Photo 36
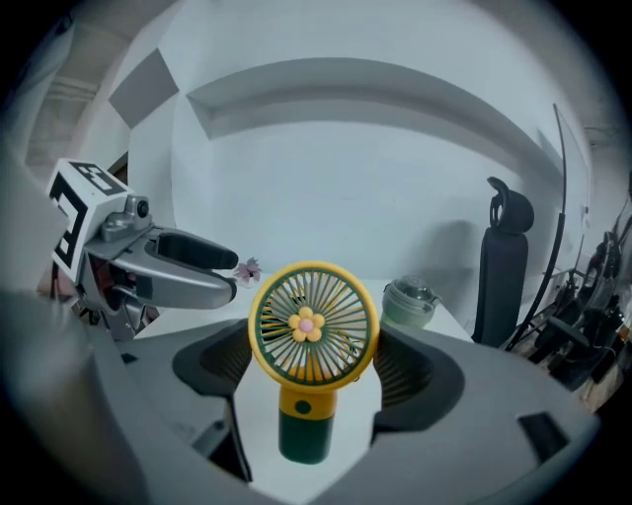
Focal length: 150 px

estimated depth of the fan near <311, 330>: 7cm
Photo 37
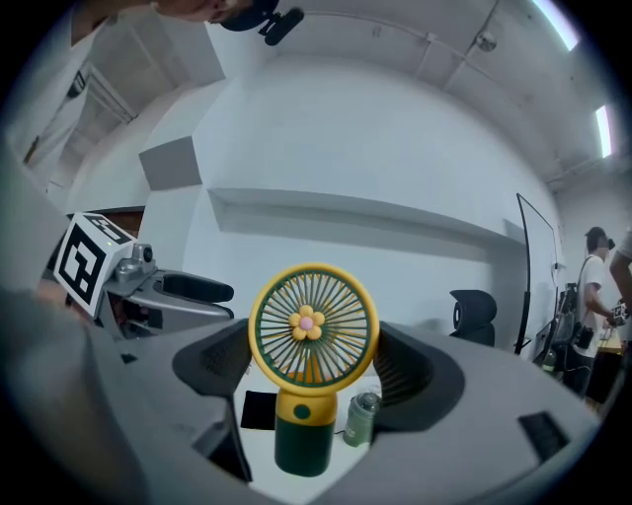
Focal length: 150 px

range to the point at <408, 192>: 53cm
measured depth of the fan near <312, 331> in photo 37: 7cm
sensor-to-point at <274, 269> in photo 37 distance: 64cm
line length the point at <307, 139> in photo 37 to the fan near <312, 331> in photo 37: 73cm
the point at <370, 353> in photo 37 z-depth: 7cm
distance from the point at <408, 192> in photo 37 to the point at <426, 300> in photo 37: 52cm
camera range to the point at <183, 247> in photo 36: 14cm
